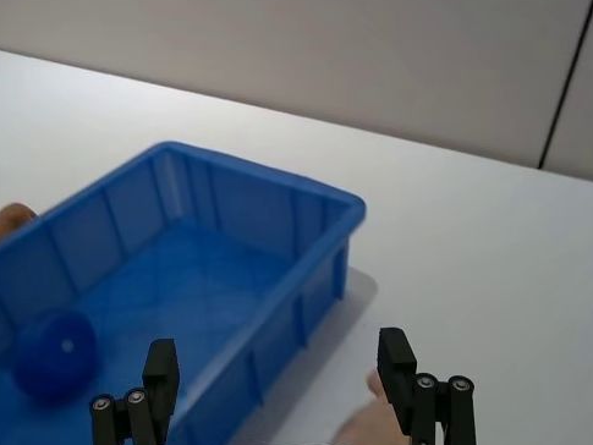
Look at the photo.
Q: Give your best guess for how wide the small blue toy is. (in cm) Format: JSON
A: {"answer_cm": 4.7}
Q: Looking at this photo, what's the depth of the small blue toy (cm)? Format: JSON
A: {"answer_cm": 27.9}
